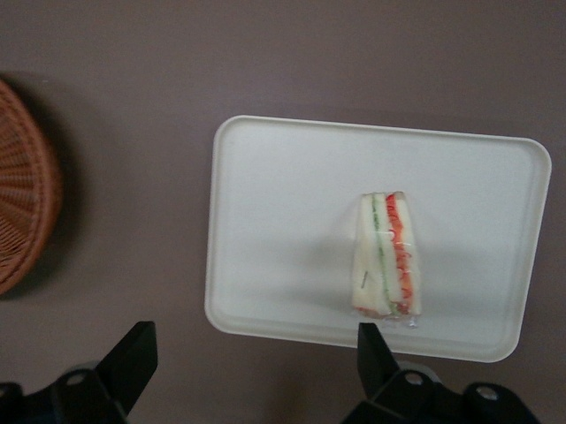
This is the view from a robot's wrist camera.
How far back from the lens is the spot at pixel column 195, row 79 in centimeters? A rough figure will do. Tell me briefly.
Somewhere near 40 cm.
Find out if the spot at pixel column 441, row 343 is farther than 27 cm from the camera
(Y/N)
Y.
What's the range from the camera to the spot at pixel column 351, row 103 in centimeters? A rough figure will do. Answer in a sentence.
Its depth is about 39 cm.
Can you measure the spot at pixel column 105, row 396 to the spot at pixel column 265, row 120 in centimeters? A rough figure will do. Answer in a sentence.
That's roughly 34 cm.
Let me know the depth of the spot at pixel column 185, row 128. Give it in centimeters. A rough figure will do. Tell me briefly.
Maybe 41 cm.
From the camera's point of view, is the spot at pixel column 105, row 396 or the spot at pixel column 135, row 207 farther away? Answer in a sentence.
That's the spot at pixel column 135, row 207.
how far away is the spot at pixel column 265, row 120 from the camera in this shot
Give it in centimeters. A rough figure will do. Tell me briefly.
40 cm from the camera.
